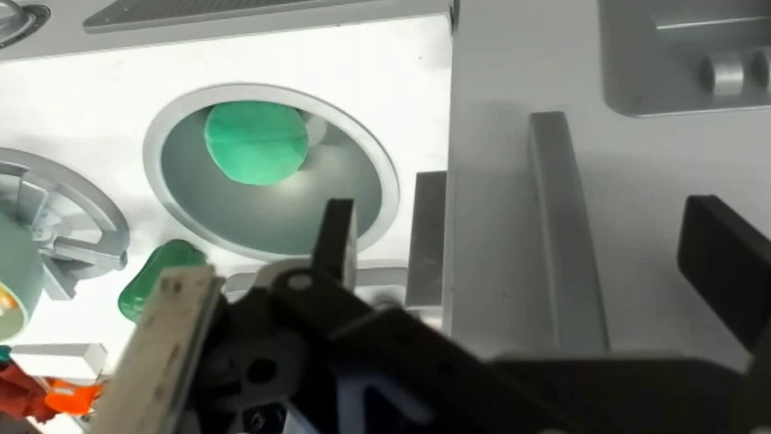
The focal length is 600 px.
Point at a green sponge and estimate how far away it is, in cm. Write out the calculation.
Pixel: (254, 130)
Opposite edges: (206, 143), (307, 143)
Size in pixels = 307 - 206 = 101 px
Actual size ≈ 6.1 cm
Distance = focal length * actual size / size in pixels = 600 * 6.1 / 101 = 36.2 cm
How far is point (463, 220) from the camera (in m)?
0.201
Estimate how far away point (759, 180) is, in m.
0.191
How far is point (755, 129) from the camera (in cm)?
20.8
